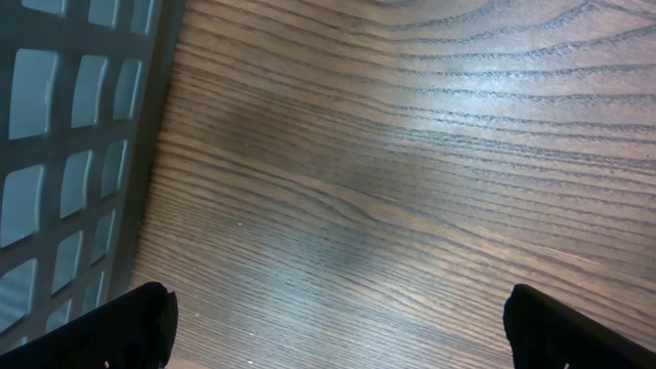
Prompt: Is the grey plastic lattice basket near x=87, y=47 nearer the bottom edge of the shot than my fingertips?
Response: No.

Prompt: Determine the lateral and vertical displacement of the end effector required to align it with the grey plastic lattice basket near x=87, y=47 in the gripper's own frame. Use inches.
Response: It's 3.1 in to the left and 2.6 in up.

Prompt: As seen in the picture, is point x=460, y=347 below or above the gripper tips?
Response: In the picture, point x=460, y=347 is below the gripper tips.

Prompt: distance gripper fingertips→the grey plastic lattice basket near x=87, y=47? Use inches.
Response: Distance is 4.4 in.

